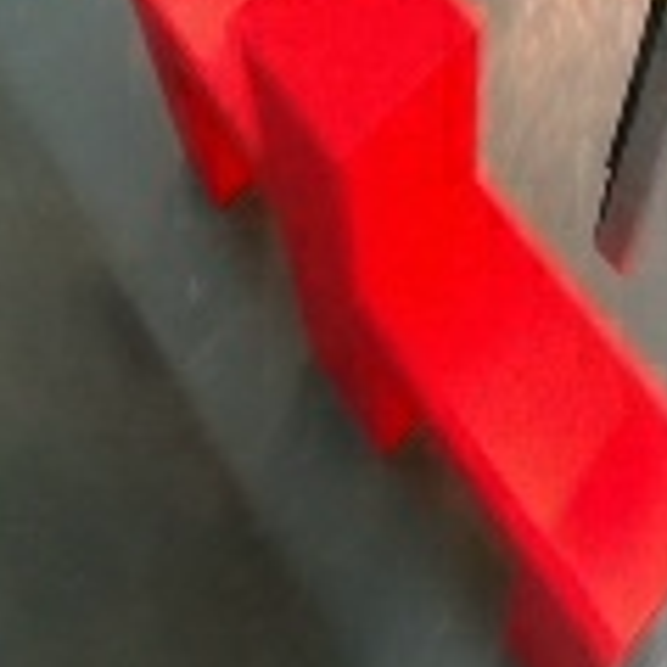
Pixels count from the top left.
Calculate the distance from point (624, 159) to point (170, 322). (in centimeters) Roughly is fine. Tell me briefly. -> The vector from point (624, 159) to point (170, 322) has a length of 14 centimeters.
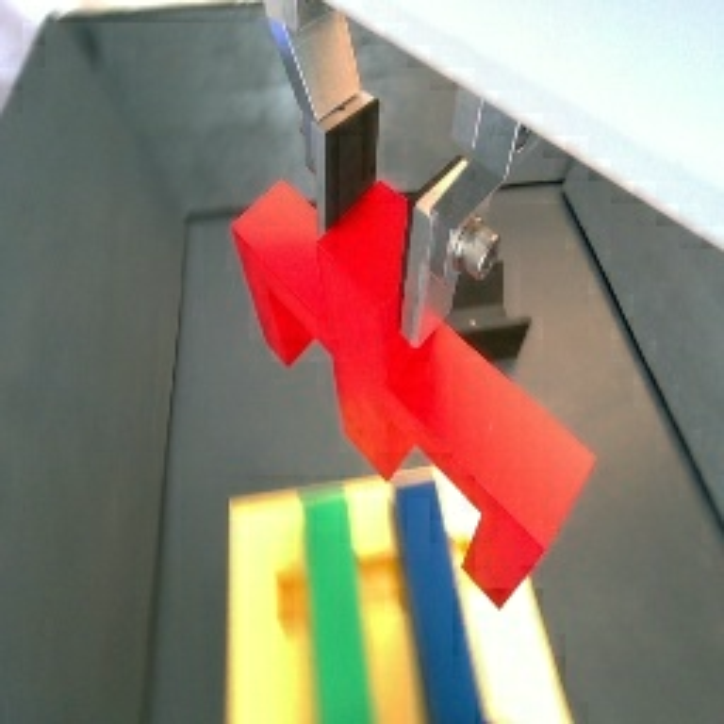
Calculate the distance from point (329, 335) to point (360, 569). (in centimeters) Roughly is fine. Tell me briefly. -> The vector from point (329, 335) to point (360, 569) has a length of 22 centimeters.
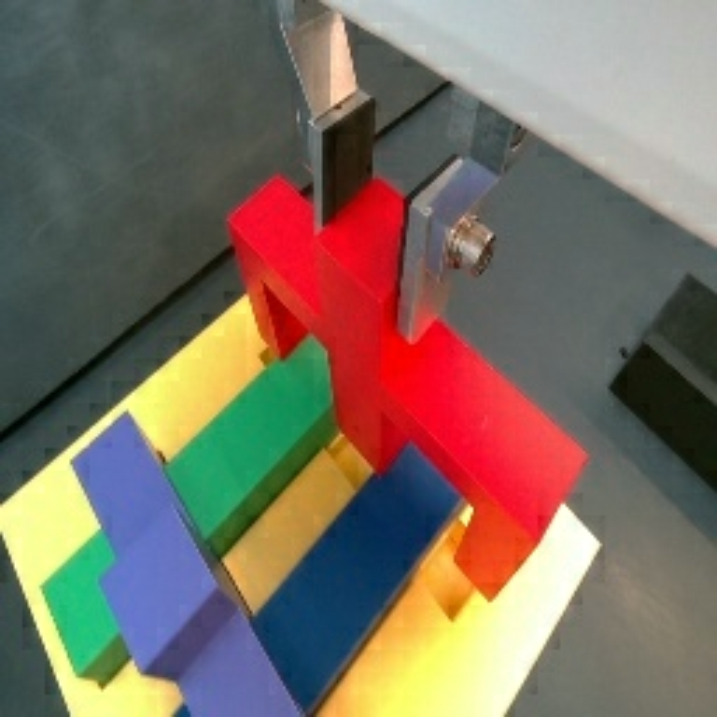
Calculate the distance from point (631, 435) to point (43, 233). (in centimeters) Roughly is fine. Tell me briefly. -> The vector from point (631, 435) to point (43, 233) has a length of 43 centimeters.
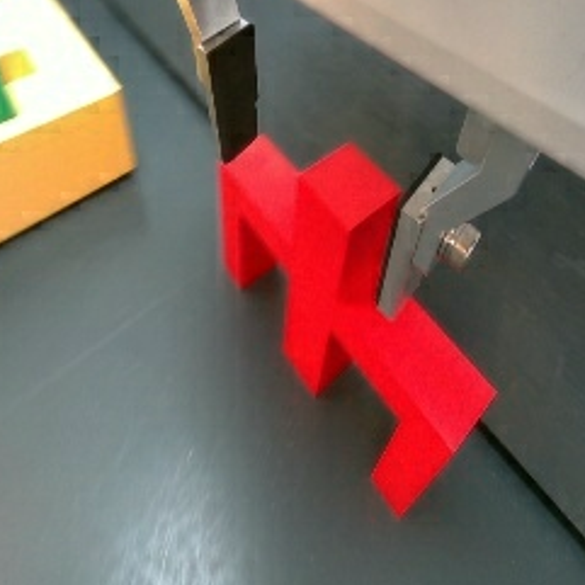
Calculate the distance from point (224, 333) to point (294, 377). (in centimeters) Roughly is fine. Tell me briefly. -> The vector from point (224, 333) to point (294, 377) has a length of 5 centimeters.
